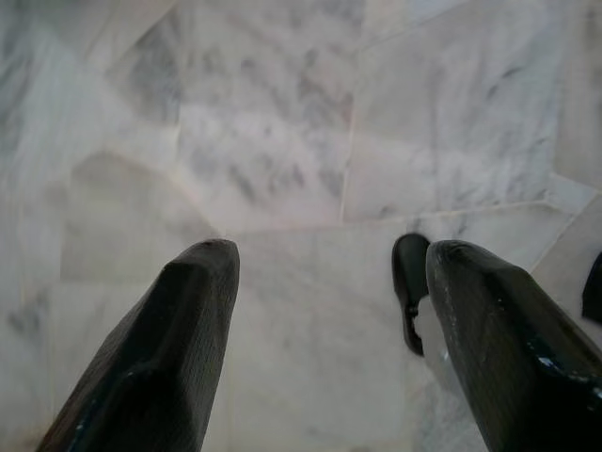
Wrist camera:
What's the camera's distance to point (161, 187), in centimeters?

I'd say 72.0 centimeters.

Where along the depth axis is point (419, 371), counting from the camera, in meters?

Maybe 0.640 meters.

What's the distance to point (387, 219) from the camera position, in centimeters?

Looks like 64.6 centimeters.

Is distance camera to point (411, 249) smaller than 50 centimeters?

no

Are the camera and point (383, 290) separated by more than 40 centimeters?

yes

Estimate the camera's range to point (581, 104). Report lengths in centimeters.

Looks like 59.5 centimeters.

